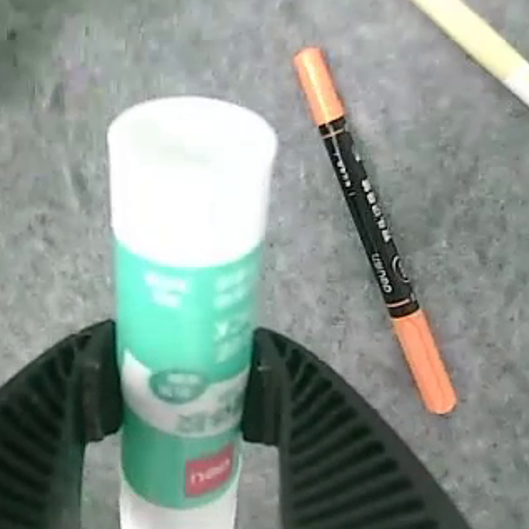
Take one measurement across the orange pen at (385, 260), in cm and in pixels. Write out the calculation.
Actual size: about 13.9 cm
Opposite edges: (302, 49), (445, 412)
Apparent size = sqrt((445 - 302)^2 + (412 - 49)^2) = 390 px
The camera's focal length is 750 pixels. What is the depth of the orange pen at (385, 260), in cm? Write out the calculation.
Depth = focal length * actual size / apparent size = 750 * 13.9 / 390 = 26.7 cm
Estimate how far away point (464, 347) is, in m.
0.282
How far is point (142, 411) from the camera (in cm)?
11.9
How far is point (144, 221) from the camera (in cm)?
9.7
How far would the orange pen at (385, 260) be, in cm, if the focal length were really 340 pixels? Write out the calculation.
Depth = focal length * actual size / apparent size = 340 * 13.9 / 390 = 12.1 cm
